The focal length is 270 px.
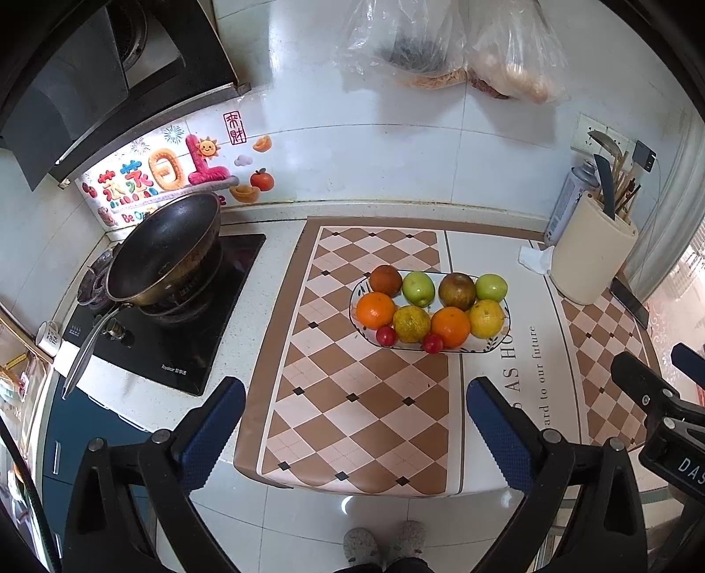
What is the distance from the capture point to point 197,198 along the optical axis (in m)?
0.510

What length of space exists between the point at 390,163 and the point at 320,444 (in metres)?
0.540

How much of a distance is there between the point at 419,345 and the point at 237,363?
309 mm

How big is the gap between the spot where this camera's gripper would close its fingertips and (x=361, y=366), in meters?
0.291

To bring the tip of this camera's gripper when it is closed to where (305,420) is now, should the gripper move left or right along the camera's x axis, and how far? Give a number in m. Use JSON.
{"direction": "left", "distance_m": 0.072}

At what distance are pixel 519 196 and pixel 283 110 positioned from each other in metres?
0.557

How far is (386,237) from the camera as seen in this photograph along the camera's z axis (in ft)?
1.917

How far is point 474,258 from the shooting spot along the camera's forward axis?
532mm

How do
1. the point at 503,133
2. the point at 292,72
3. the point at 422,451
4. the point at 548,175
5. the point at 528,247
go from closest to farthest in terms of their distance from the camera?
1. the point at 422,451
2. the point at 292,72
3. the point at 503,133
4. the point at 548,175
5. the point at 528,247

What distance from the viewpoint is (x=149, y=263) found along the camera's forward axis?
496 mm

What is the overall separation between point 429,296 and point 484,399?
1.148 feet

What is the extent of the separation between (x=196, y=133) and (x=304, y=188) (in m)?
0.308

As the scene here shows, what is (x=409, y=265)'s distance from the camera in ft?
1.740

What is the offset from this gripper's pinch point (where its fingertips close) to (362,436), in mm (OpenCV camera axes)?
(12, 159, 216)

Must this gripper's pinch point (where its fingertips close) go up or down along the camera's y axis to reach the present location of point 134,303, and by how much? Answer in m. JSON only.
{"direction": "up", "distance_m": 0.026}

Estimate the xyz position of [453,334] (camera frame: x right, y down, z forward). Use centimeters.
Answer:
(14.6, 5.2, 37.7)

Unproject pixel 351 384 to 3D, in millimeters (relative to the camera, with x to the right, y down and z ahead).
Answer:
(-4, 129, 397)

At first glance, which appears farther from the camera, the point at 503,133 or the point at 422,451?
the point at 503,133

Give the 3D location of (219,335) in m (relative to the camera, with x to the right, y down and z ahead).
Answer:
(-0.251, 0.068, 0.456)

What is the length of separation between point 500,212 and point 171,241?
2.611 feet

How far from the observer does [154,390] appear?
0.396m

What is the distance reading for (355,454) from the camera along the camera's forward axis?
331 millimetres

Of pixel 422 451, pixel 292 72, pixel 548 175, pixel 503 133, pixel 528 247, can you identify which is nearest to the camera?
pixel 422 451

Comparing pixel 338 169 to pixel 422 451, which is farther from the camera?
pixel 338 169

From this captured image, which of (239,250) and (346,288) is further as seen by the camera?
(239,250)

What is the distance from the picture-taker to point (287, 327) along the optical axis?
0.464 m

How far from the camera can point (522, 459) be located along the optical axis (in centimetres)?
6.0
